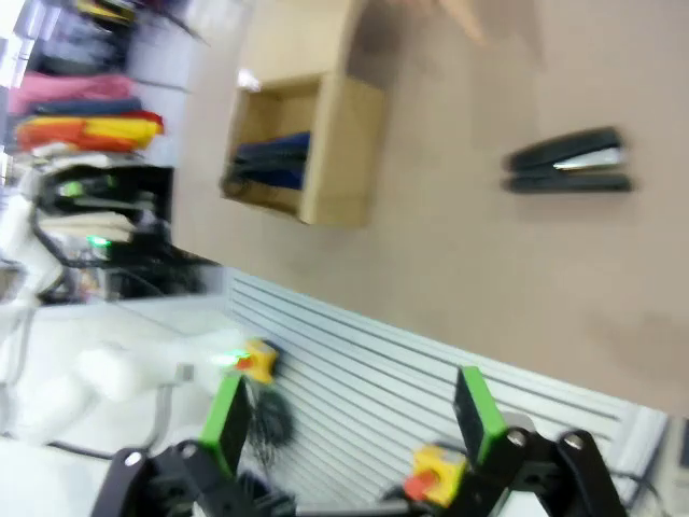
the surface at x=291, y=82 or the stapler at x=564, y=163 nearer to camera stapler at x=564, y=163
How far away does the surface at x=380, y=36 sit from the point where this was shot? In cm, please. 46.5
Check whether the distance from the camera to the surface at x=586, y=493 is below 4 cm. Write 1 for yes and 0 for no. 0
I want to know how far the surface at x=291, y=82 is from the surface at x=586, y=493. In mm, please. 551
